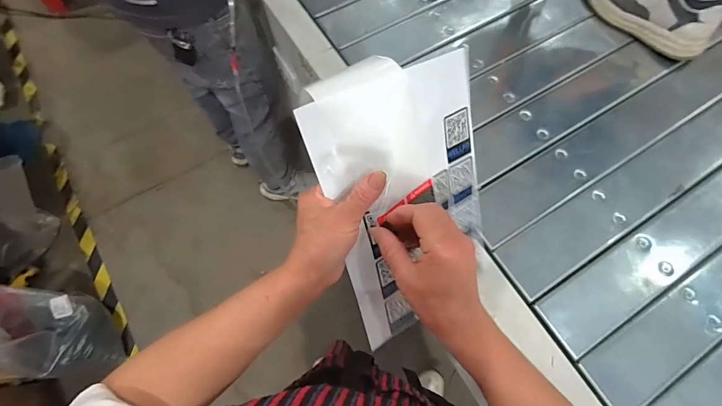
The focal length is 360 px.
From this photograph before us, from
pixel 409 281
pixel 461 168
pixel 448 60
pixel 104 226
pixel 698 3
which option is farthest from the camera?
pixel 104 226

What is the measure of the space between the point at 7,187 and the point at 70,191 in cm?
23.3

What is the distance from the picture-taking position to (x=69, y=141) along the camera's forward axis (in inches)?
62.51

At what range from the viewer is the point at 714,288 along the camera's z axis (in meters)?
0.607

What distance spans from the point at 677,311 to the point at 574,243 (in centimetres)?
18.3

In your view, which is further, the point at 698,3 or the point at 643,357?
the point at 698,3

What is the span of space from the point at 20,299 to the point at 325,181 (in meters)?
1.227

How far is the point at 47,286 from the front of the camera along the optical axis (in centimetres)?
126.3

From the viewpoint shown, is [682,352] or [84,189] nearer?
[682,352]

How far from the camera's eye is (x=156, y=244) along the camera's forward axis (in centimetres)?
137.3

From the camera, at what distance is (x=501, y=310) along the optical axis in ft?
1.899

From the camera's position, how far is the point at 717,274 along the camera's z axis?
61.1cm

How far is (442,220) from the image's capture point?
302 mm

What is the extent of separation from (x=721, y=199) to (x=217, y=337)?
0.864 metres

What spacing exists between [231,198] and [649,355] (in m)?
1.309

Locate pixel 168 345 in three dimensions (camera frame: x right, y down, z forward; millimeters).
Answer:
(-152, 112, 287)

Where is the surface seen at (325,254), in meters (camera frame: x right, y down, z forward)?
(-0.030, 0.043, 0.302)

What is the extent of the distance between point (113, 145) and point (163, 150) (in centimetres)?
23.4

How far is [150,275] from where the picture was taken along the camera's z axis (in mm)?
1338

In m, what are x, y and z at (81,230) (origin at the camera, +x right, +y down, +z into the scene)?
(-1.059, 0.104, 1.380)

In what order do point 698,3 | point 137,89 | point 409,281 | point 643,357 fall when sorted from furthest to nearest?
point 137,89 → point 698,3 → point 643,357 → point 409,281

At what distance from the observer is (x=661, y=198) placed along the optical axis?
0.664 meters

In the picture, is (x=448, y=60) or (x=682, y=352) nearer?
(x=448, y=60)
